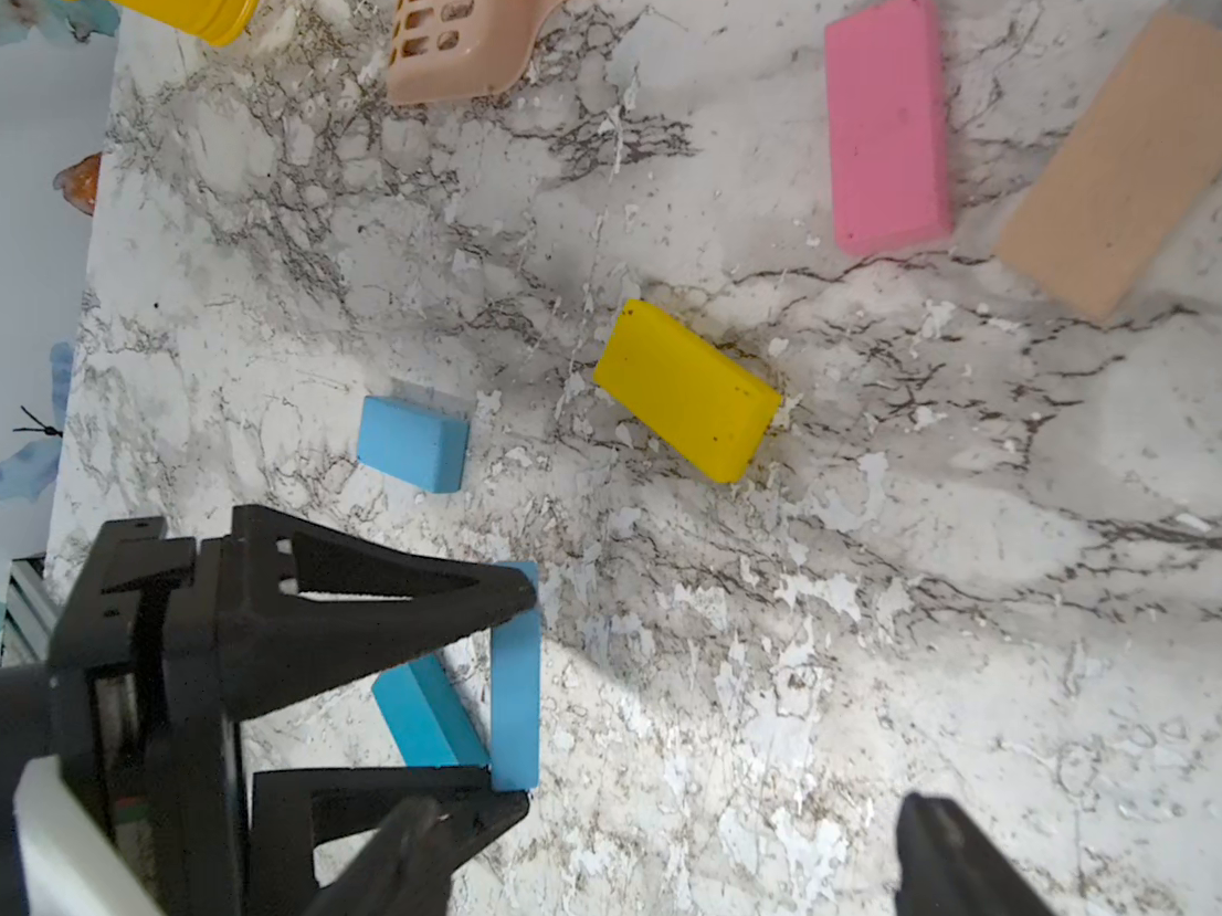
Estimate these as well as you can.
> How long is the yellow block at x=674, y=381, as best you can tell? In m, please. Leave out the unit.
0.061
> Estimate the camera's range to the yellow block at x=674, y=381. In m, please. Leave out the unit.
0.238
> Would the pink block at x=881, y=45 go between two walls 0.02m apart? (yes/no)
no
